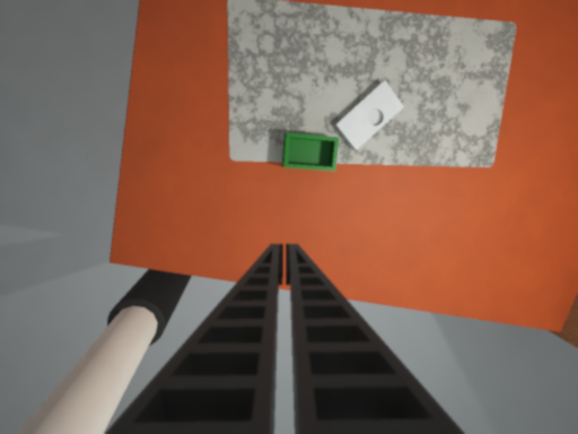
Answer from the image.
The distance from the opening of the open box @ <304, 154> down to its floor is 26 mm.
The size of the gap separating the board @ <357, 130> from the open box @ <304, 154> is 13 mm.
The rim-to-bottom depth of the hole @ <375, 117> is 8 mm.
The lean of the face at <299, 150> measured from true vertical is 90°.
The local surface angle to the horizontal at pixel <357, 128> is 0°.
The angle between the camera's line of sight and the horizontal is 76°.
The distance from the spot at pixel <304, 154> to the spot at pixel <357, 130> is 91 mm.
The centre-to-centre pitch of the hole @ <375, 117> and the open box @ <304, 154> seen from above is 118 mm.
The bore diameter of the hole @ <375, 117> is 26 mm.
